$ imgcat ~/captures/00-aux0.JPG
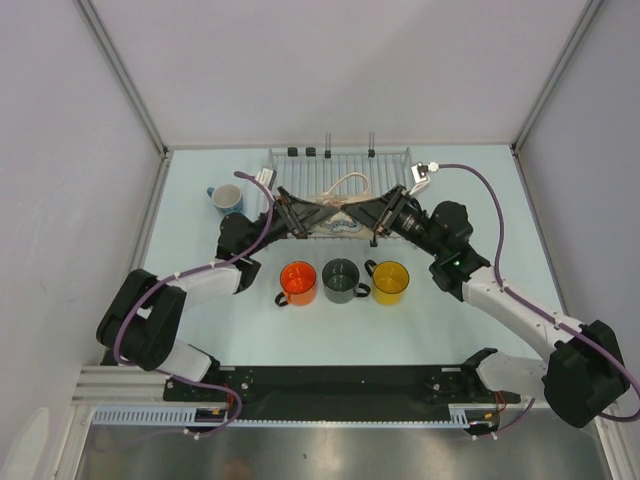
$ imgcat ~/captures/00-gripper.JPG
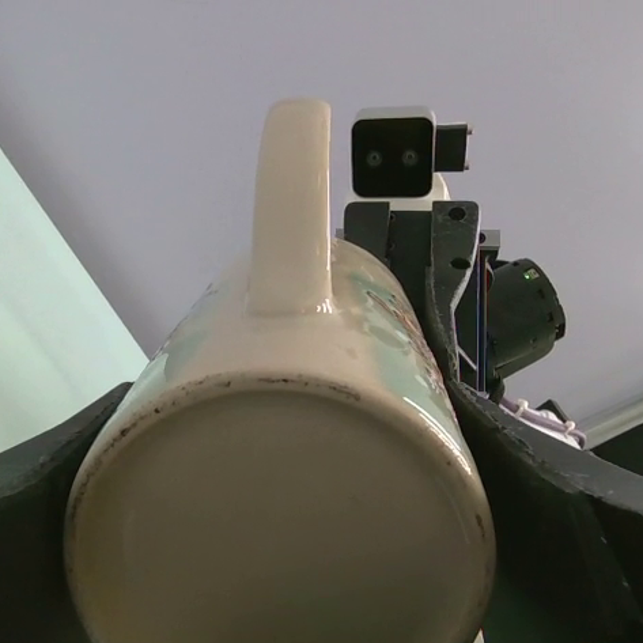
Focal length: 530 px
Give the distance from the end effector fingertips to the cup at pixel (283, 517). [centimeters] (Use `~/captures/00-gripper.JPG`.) 6.4 cm
